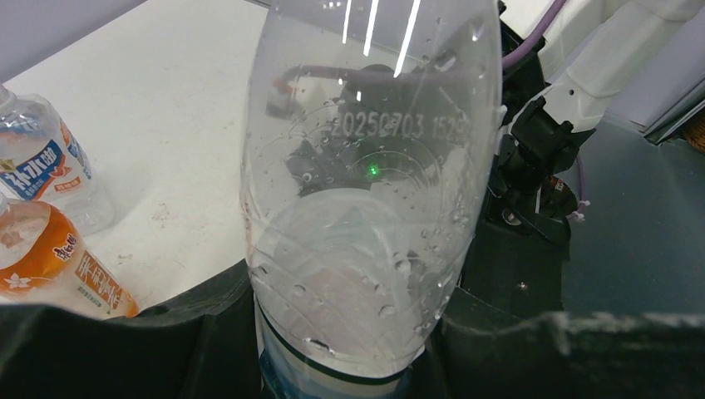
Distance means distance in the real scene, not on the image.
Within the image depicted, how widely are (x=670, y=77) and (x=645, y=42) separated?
0.396 metres

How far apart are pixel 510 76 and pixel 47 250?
0.355 m

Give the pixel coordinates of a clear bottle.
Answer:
(370, 208)

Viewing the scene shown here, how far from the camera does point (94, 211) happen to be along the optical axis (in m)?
0.401

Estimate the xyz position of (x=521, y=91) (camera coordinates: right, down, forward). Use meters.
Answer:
(0.140, -0.092, 0.292)

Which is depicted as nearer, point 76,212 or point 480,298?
point 76,212

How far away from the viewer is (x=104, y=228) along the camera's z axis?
1.407 ft

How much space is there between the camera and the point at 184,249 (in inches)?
17.00

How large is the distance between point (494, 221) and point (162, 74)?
1.915ft

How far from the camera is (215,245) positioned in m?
0.441

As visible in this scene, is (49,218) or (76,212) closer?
(49,218)

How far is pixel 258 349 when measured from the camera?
101 millimetres

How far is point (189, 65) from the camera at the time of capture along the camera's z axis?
0.623 metres

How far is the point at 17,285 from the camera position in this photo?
0.769 feet

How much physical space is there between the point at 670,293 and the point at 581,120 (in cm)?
29.0

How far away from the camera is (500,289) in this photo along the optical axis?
458 millimetres

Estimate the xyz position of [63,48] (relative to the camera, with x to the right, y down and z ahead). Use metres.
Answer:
(-0.487, -0.264, 0.603)

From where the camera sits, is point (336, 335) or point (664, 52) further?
point (664, 52)
